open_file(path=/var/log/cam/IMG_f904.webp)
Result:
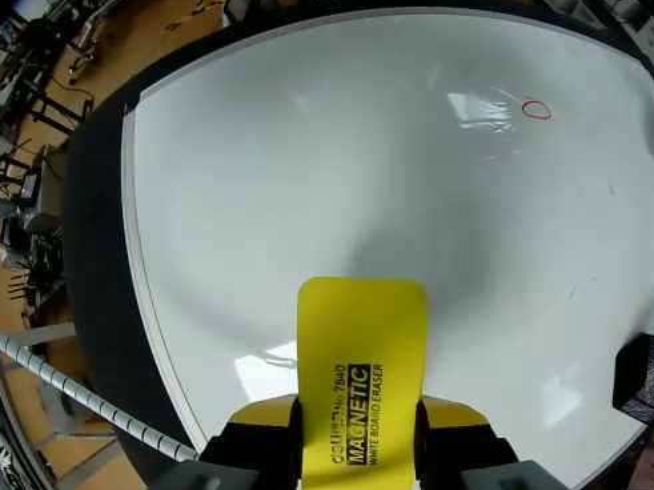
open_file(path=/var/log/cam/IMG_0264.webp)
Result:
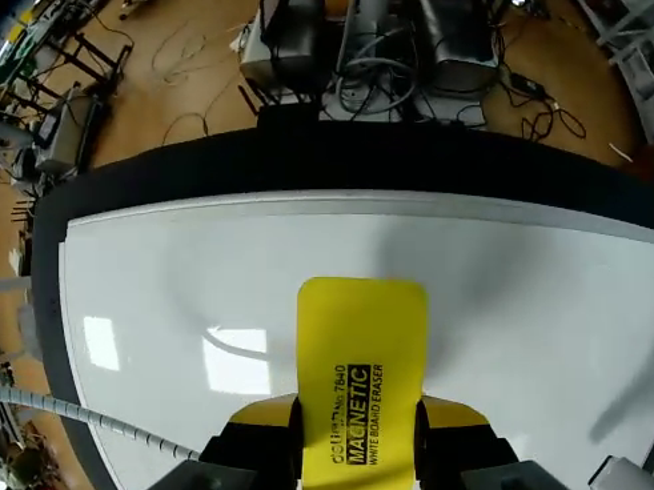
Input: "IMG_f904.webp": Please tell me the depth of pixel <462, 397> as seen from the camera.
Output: That's 6.4 inches.
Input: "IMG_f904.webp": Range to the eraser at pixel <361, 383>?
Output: 3.4 inches or so.
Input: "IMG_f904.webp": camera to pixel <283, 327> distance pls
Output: Close to 7.1 inches.
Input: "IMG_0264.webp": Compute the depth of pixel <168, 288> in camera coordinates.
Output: The camera is 7.9 inches from pixel <168, 288>.
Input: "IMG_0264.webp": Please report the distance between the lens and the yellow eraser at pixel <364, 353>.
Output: Close to 3.5 inches.
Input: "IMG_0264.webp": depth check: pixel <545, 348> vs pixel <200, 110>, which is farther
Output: pixel <200, 110>
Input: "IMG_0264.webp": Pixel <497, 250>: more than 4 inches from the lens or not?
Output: yes
